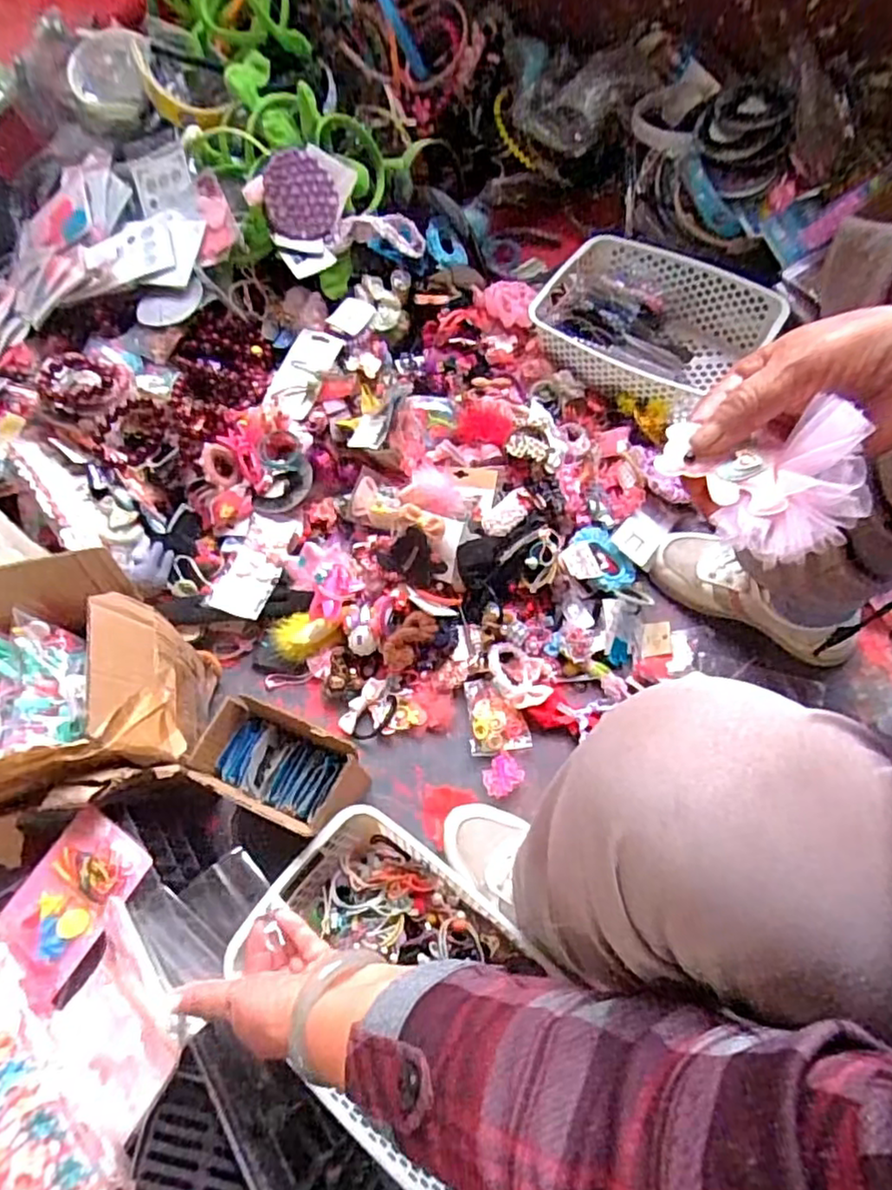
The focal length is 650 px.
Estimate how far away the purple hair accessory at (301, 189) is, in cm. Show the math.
Endpoints: (299, 149), (299, 241)
Physical span ≈ 11.9 cm
Span in pixels = 241 - 149 = 92 px
Depth = focal length × physical span / span in pixels = 650 × 11.9 / 92 = 84.1 cm
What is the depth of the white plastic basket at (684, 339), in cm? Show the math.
Endpoints: (548, 280), (737, 362)
Physical span ≈ 28.1 cm
Span in pixels = √((737 - 548)² + (362 - 280)²) = 206 px
Depth = focal length × physical span / span in pixels = 650 × 28.1 / 206 = 88.7 cm
